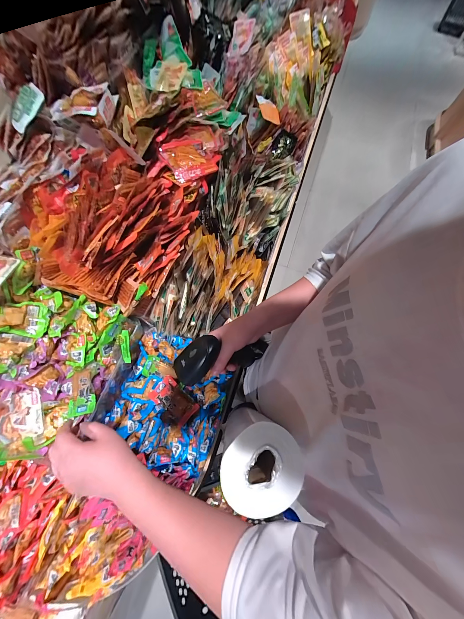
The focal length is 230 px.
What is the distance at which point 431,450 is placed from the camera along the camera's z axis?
16.2cm

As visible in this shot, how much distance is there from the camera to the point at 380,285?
237mm

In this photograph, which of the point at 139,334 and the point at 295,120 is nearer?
the point at 139,334

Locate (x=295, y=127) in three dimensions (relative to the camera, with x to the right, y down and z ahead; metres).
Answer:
(0.232, -0.664, 0.829)

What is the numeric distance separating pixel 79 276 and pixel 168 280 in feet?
0.613

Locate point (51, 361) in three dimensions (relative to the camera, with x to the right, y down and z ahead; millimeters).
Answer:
(-388, 113, 488)

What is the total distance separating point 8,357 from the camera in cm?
43.9

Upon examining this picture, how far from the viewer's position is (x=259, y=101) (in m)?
0.797

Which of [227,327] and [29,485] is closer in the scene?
[227,327]

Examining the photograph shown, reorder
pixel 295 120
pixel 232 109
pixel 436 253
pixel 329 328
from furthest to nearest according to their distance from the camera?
pixel 295 120, pixel 232 109, pixel 329 328, pixel 436 253

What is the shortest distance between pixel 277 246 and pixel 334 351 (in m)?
0.731

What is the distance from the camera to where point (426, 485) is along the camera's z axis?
16.1 cm

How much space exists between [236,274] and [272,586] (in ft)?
1.798

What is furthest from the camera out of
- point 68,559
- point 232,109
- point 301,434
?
point 232,109

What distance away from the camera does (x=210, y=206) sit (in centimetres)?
68.4

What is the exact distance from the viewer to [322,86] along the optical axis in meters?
0.977

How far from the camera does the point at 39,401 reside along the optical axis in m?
0.430

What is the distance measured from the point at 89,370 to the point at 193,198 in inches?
18.74

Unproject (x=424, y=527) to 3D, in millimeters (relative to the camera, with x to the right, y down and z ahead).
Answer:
(137, 155, 161)

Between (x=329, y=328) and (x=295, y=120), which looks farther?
(x=295, y=120)

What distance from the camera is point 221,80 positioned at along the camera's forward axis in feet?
2.264

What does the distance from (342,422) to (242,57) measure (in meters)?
1.014

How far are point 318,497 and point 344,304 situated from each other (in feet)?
0.940
